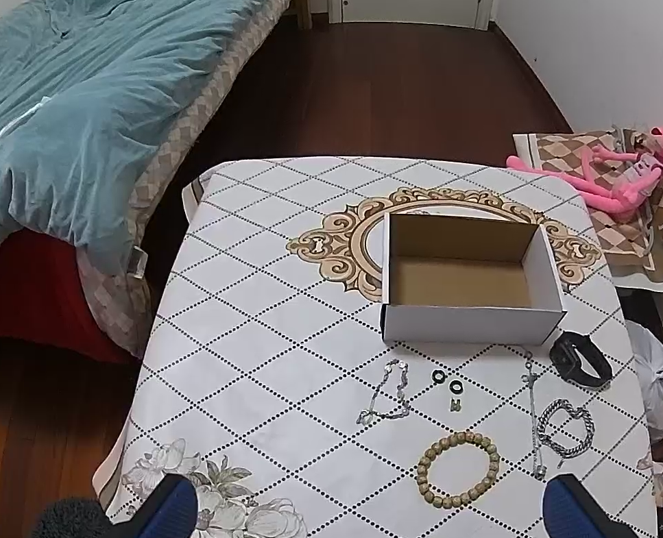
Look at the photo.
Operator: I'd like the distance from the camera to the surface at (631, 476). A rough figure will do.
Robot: 32 centimeters
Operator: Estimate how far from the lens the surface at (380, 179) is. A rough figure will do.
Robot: 60 centimeters
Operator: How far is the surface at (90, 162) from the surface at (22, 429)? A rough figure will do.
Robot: 81 centimeters
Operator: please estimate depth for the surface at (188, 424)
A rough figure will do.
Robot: 40 centimeters
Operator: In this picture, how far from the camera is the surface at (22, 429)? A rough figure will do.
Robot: 85 centimeters
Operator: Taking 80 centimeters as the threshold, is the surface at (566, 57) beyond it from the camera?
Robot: yes
